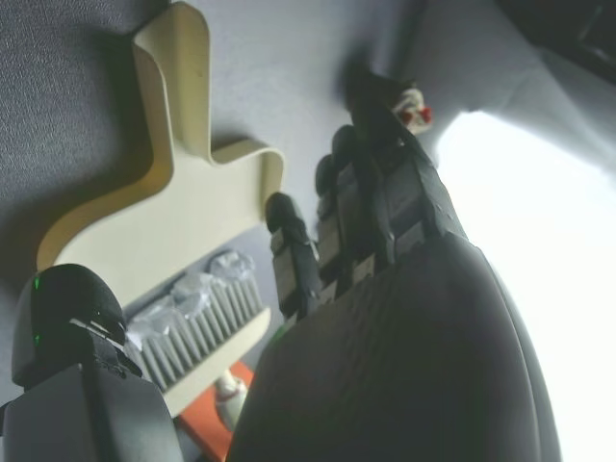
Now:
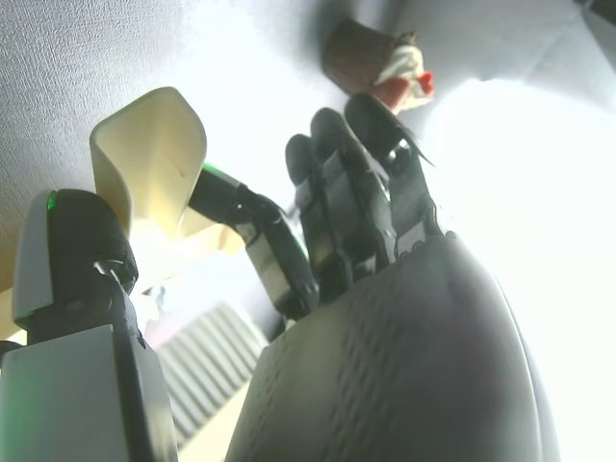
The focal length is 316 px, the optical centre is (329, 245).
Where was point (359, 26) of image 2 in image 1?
[374, 76]
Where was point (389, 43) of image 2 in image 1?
[398, 88]
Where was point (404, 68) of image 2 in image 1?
[409, 105]
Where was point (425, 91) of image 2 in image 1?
[426, 121]
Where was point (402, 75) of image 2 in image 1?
[408, 110]
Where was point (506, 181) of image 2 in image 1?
[497, 189]
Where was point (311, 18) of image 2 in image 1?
[340, 74]
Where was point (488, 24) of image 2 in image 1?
[472, 69]
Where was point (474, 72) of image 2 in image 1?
[464, 105]
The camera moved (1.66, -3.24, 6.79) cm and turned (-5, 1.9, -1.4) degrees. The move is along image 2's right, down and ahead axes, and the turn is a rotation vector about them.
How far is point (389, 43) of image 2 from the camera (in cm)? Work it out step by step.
Same point in image 1: (398, 88)
Lens distortion: small
Without the rotation = (398, 88) rotated by (5, -1.9, 1.4) degrees = (394, 55)
Disparity in y = 55 − 43 = 12 px
Pixels from centre = 55 − 245 = -190 px
Depth = (focal length × move down − pixels from centre × move ahead) ÷ disparity = (316 × (-3.24) − (-190) × 6.79) ÷ 12 = (-1023.84 − (-1290.1)) ÷ 12 = 266.26 ÷ 12 = 22.2 cm
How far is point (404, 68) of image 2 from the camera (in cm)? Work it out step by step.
Same point in image 1: (409, 105)
Lens distortion: small
Without the rotation = (409, 105) rotated by (5, -1.9, 1.4) degrees = (405, 74)
Disparity in y = 74 − 68 = 6 px, too small to triangulate
Depth ≈ 21.9 cm
